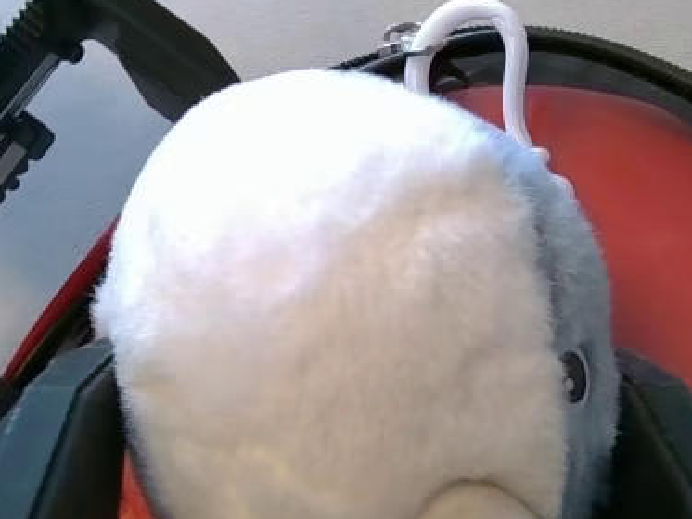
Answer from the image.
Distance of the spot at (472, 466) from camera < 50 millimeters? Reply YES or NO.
NO
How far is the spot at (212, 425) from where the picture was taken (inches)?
3.6 inches
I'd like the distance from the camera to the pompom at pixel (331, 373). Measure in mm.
87 millimeters
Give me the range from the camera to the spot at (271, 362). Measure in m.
0.088 meters
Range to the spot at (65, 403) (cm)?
9.4 centimeters
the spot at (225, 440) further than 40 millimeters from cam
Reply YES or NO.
YES
